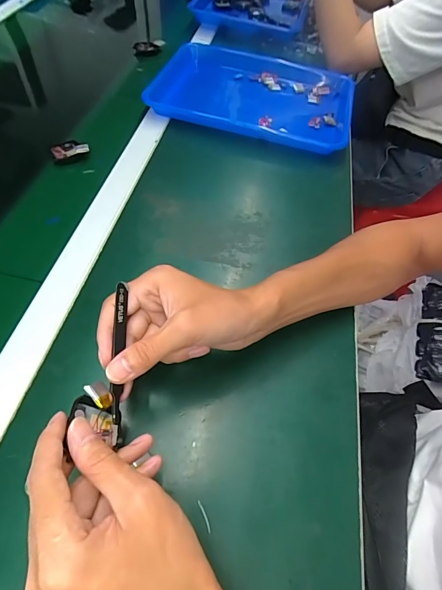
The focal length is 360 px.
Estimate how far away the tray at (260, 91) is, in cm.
63.9
